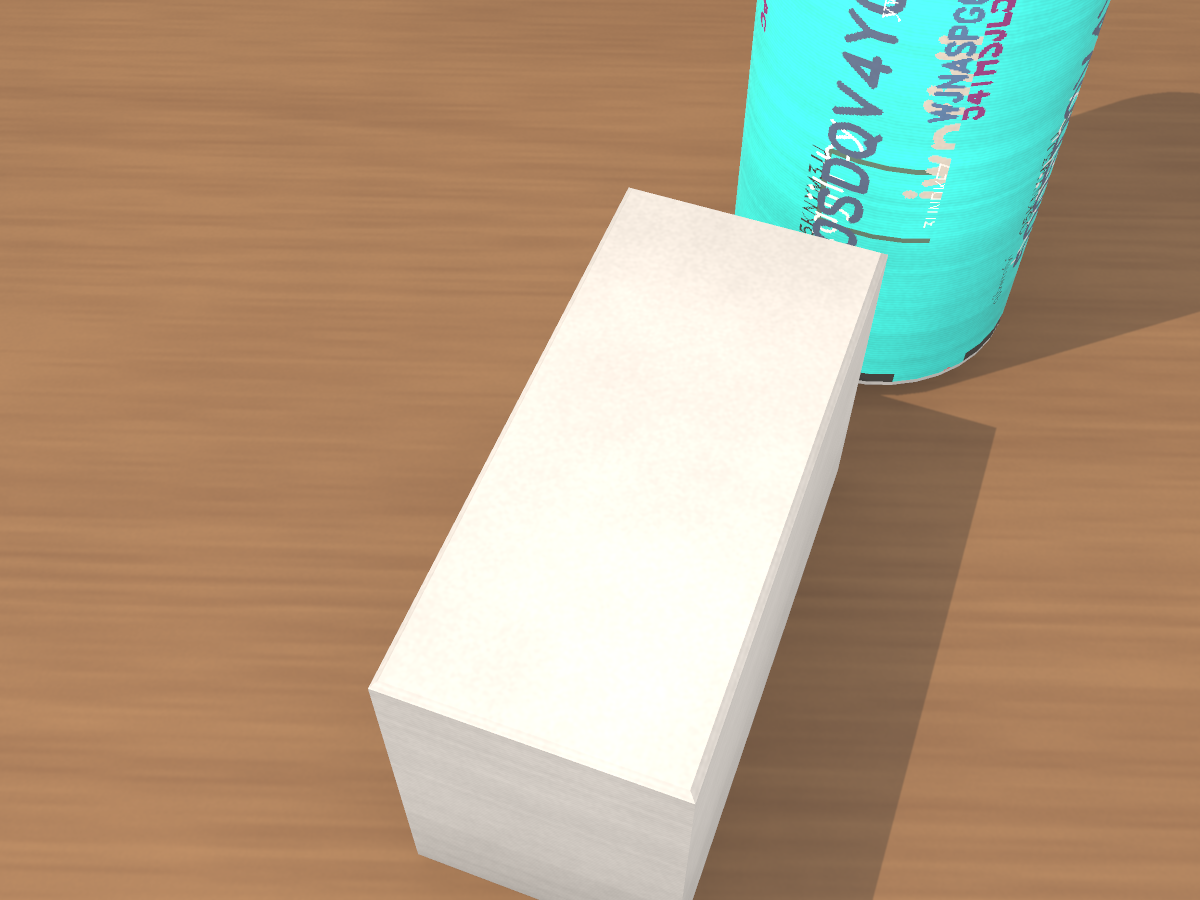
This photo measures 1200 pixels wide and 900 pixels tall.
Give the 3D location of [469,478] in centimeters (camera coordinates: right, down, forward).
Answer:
(-2.3, 0.5, 25.0)

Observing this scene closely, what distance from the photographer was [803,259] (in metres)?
0.203

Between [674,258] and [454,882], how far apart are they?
0.097 meters

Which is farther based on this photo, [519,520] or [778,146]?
[778,146]

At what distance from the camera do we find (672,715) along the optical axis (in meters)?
0.161

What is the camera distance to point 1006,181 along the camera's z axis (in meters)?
0.220

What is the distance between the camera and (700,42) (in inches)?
12.65

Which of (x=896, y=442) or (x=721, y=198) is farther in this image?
(x=721, y=198)

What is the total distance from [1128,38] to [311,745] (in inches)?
9.47

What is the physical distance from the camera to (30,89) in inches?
12.29

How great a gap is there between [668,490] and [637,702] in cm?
3.0

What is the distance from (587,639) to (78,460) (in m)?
0.128

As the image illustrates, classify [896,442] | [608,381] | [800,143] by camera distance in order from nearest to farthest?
1. [608,381]
2. [800,143]
3. [896,442]

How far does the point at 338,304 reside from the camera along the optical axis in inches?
10.80

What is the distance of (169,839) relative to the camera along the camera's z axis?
0.211 meters

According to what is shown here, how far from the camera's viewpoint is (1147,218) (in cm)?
28.8

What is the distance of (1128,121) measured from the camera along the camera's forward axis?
30.5 centimetres

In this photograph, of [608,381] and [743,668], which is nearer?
[743,668]

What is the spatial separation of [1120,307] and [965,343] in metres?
0.041

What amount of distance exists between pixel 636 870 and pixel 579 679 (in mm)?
32

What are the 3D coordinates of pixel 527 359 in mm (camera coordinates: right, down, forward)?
(-14, -17, 266)

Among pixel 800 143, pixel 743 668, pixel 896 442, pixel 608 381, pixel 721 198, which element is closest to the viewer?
pixel 743 668

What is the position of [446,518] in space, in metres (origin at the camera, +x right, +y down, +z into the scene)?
(-0.027, 0.012, 0.245)
